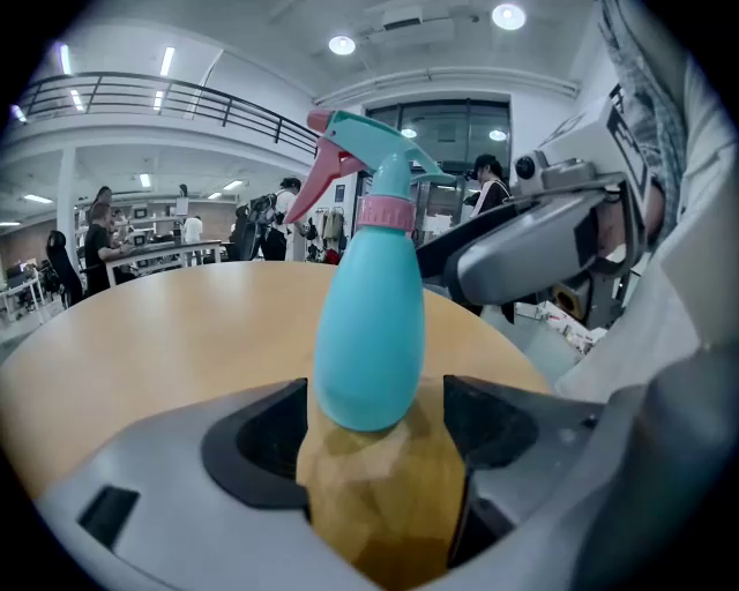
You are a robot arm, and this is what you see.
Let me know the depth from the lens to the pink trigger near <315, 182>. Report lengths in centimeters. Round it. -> Approximately 12 centimeters
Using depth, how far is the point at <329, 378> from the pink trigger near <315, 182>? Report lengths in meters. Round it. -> Approximately 0.13 meters
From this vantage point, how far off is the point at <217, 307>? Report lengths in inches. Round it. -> Approximately 9 inches
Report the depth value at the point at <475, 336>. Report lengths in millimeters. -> Approximately 239 millimeters
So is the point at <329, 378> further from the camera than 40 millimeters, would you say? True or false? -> True
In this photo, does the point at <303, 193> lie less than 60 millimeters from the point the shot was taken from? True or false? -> False
